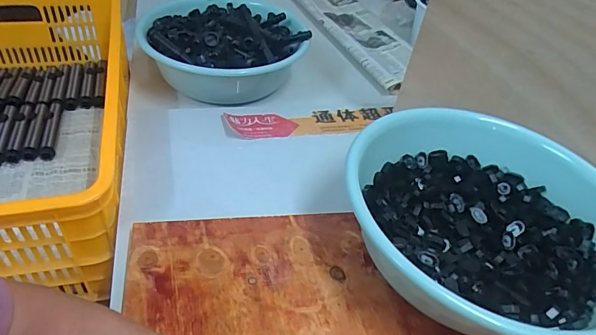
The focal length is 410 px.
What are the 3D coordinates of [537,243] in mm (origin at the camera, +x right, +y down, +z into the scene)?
(267, 86, 493)

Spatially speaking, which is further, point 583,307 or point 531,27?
point 531,27

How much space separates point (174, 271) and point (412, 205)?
296 millimetres

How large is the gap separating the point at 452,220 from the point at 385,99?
1.128ft

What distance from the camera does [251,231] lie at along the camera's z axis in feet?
1.574

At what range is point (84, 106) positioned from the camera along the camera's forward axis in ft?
2.598

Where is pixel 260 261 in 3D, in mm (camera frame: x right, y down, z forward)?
(-42, 104, 452)

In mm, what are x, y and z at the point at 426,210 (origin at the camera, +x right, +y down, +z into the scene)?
(153, 53, 520)

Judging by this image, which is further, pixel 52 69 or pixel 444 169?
pixel 52 69

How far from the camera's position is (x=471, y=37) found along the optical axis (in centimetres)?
55.1

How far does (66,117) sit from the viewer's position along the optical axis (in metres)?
0.776

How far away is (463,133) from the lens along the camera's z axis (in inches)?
21.42

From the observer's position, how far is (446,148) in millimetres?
563

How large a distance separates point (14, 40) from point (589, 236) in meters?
1.008

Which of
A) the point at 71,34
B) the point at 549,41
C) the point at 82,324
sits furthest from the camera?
the point at 71,34

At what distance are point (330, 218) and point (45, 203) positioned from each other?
12.60 inches

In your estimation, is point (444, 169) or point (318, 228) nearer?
point (318, 228)

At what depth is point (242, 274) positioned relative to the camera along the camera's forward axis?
0.438 m

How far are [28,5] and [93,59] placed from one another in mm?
158

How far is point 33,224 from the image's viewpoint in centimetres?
41.9

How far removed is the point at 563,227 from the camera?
0.503 m

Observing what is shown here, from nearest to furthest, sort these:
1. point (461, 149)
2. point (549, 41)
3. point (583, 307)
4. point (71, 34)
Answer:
point (583, 307) → point (549, 41) → point (461, 149) → point (71, 34)

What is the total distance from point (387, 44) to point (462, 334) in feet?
2.122
